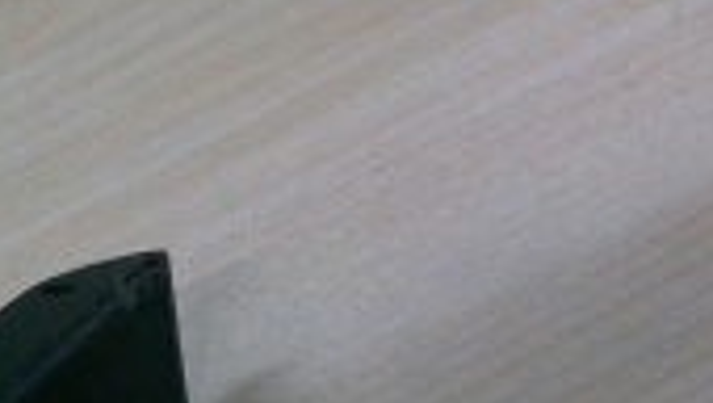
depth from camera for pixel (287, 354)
Seen from the camera, pixel (287, 354) lies at a depth of 10.9 cm.
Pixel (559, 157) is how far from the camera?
The depth of pixel (559, 157) is 11.4 cm.
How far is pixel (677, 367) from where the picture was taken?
From the viewpoint of this photo, pixel (677, 367) is 9.9 cm away.
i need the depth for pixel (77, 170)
The range from the camera to pixel (77, 170) is 12.6 cm.
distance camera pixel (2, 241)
The range from the camera to pixel (2, 241) is 12.3 cm.
